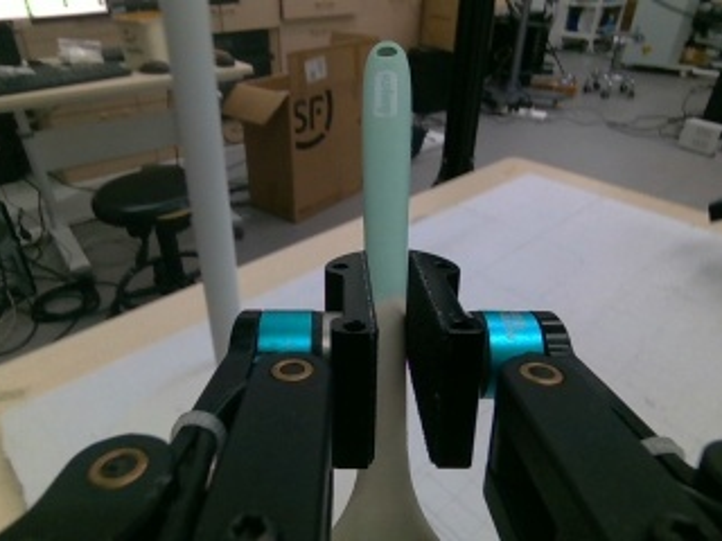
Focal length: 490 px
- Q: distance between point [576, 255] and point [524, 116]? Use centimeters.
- roughly 316.6 centimeters
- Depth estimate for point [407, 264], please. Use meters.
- It's roughly 0.103 meters from the lens.
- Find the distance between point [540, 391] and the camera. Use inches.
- Looks like 2.6 inches.
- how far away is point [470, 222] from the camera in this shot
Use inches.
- I'd say 26.9 inches.
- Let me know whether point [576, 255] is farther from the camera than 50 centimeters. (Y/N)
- Y
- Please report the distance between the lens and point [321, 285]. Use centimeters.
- Close to 54.4 centimeters.
